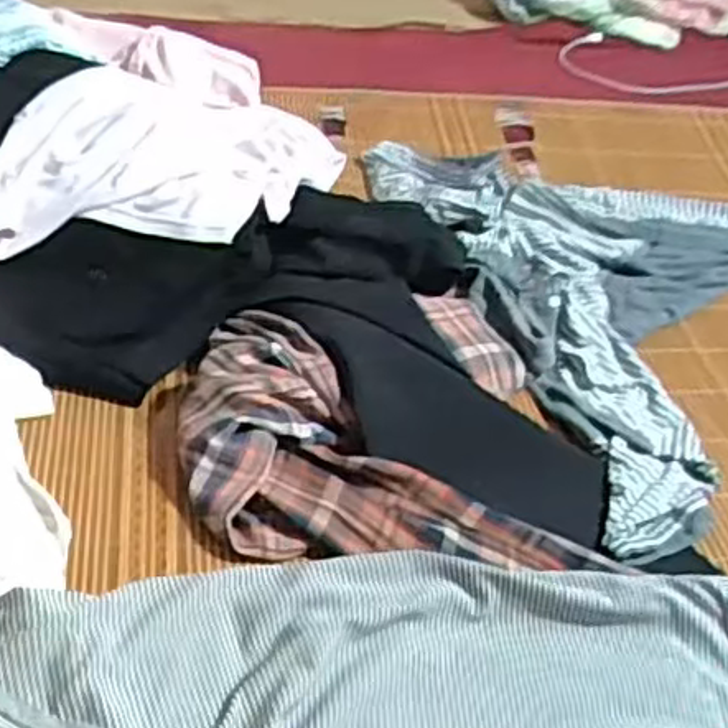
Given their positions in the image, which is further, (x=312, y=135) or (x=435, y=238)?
(x=312, y=135)

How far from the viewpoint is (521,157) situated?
125.0cm

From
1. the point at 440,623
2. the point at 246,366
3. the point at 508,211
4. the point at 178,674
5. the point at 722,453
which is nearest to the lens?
the point at 178,674

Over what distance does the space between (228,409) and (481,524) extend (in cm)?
20.4

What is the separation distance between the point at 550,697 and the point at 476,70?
39.06 inches

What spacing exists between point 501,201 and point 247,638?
0.699 meters

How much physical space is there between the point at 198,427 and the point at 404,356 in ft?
0.659

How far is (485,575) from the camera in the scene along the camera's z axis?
0.657 metres

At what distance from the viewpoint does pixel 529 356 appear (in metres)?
0.894

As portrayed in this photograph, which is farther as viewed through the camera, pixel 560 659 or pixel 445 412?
pixel 445 412

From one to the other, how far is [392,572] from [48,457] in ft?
0.869

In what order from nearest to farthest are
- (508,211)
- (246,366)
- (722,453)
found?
(246,366) → (722,453) → (508,211)

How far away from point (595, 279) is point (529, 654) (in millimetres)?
513

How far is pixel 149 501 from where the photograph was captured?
0.677 metres

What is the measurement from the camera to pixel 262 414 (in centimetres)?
70.9

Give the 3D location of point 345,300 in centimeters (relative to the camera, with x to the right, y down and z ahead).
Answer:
(-1.9, -5.1, 86.5)

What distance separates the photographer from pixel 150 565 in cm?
62.9

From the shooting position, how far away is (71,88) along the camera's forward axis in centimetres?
93.8

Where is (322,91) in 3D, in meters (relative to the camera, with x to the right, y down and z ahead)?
(-0.058, -0.326, 1.289)

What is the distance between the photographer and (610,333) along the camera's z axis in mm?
944

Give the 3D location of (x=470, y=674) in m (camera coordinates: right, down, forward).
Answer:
(0.068, 0.196, 0.606)

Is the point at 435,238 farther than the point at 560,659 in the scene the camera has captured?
Yes

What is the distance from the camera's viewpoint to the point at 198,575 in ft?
2.038
